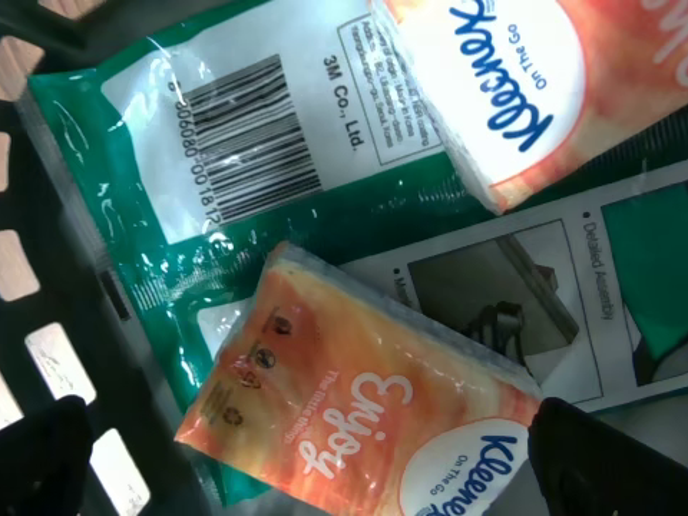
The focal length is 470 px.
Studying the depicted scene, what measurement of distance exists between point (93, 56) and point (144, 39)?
1.5 cm

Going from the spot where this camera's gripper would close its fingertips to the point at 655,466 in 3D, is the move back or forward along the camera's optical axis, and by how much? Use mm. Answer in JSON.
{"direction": "back", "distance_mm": 25}

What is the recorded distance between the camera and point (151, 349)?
137 millimetres

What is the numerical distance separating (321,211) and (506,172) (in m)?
0.047

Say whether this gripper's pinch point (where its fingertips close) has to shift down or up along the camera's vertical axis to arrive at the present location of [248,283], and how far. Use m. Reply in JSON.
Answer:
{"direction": "up", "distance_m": 0.027}

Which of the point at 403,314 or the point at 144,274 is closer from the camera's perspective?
the point at 403,314

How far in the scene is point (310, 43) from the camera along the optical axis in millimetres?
114

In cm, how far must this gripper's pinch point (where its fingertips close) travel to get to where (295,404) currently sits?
1.0

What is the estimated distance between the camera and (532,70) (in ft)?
0.289

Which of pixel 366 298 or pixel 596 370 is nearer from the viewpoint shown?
pixel 366 298

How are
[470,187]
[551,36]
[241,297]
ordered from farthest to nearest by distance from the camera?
[241,297] → [470,187] → [551,36]

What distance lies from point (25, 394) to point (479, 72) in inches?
5.04

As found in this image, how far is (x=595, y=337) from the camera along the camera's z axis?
0.126 m

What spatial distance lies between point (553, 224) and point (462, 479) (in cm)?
6.5

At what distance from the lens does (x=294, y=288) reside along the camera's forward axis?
4.03 inches

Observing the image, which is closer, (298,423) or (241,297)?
(298,423)

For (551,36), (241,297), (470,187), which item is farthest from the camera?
(241,297)

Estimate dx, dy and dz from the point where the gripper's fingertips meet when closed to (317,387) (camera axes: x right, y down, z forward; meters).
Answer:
(0.003, -0.005, 0.009)

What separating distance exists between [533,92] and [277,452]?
0.305 feet

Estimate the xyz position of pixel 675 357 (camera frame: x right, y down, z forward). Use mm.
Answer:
(86, 26, 128)

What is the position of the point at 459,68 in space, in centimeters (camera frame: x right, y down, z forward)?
(2.1, -3.5, 8.8)

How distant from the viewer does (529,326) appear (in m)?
0.126

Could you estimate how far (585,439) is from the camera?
0.267 feet

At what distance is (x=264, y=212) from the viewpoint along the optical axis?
12.2cm

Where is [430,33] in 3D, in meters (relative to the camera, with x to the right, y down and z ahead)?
(0.016, -0.041, 0.087)

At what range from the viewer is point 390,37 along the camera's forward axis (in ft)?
0.342

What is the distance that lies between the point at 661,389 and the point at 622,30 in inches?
3.74
